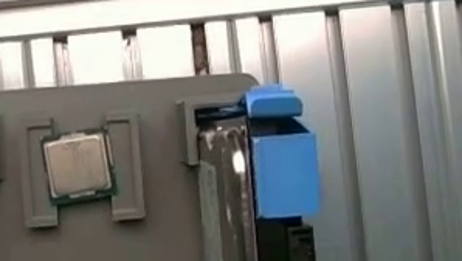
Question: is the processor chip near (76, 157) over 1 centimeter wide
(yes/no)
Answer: Yes.

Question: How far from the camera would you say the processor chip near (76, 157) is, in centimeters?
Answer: Around 33.0 centimeters.

